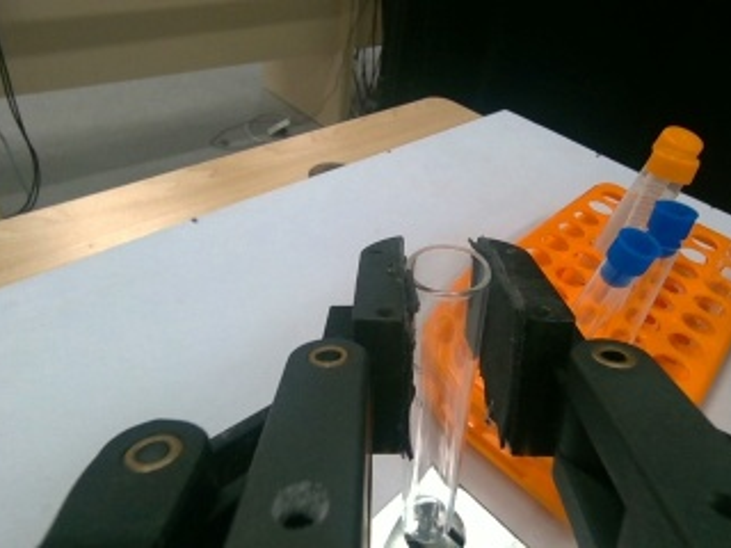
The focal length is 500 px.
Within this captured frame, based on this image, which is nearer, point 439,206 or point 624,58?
point 439,206

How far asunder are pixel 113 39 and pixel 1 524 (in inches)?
56.75

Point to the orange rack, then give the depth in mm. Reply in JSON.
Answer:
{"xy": [695, 275], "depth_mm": 295}

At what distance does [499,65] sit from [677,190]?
3.862 ft

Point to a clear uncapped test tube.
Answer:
[437, 377]

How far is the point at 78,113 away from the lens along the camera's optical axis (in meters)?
1.882

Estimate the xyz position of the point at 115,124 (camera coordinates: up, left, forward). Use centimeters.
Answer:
(54.4, 90.7, 184.2)

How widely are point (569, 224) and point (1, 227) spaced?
16.06 inches

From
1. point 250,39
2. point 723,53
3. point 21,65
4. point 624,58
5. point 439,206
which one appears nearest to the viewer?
point 439,206

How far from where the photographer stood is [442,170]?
459 mm

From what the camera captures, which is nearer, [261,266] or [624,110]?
[261,266]

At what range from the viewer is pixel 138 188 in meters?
0.429

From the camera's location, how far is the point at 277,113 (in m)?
2.056

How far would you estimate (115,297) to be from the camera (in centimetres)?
30.5

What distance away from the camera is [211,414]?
0.250 meters

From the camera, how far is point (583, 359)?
7.1cm

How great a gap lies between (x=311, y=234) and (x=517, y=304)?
0.975 feet

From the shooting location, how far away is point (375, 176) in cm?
43.8

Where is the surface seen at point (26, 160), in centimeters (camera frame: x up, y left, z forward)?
(30.9, 92.5, 139.4)
